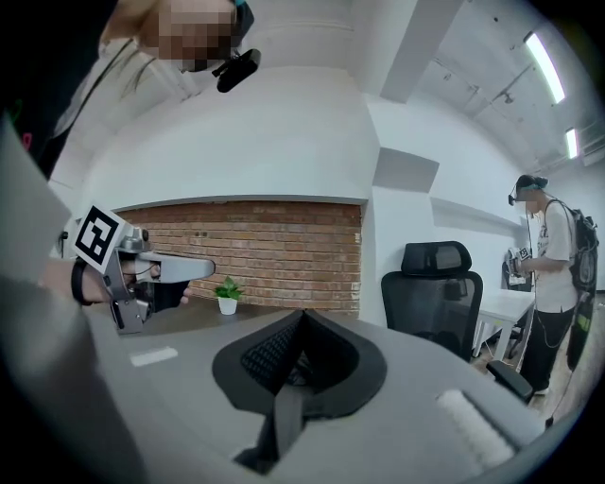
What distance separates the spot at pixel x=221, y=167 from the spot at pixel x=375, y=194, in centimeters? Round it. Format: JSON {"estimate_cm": 94}
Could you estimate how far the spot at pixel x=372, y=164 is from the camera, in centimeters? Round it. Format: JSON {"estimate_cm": 66}
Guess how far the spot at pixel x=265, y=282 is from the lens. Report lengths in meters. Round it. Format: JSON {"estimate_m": 0.83}
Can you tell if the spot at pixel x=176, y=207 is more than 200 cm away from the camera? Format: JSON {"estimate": false}
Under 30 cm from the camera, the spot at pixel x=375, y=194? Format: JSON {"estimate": false}
